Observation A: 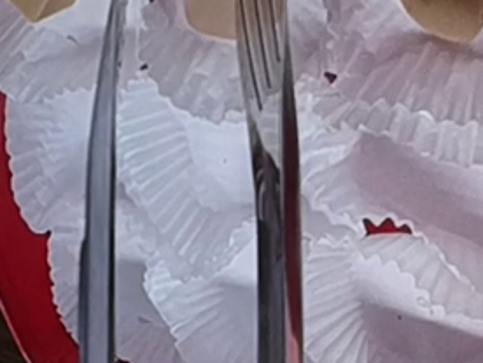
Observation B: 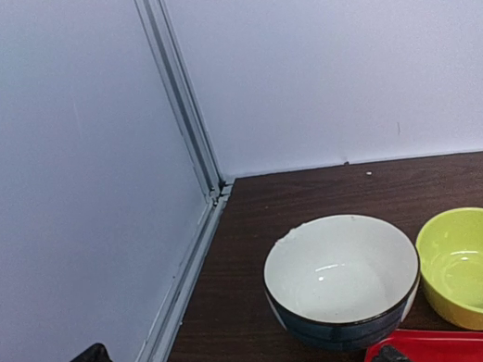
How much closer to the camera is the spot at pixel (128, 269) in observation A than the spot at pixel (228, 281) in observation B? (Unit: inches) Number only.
3.7
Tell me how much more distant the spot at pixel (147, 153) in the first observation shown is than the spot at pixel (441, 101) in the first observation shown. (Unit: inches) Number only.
1.9
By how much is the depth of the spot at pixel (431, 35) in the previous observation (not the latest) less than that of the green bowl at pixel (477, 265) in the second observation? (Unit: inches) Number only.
3.3
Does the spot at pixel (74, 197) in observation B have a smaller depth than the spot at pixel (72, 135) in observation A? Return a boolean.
false
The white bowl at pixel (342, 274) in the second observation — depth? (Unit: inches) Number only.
9.5
